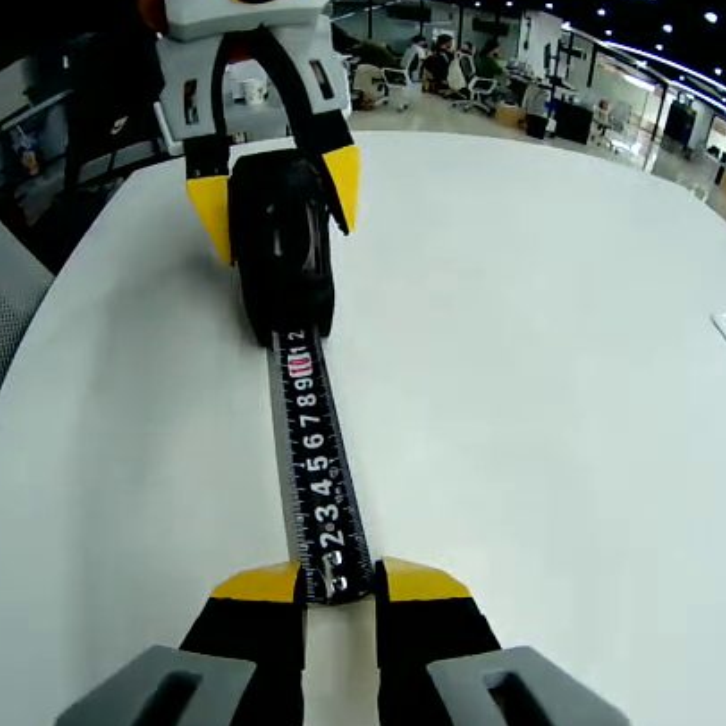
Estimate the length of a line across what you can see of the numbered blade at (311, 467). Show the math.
Physical size ≈ 2.5 cm
Endpoints: (281, 474), (345, 460)
Apparent size = √((345 - 281)² + (474 - 460)²) = 66 px
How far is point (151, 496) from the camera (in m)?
0.145
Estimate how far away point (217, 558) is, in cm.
13.0
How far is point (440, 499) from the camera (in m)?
0.141
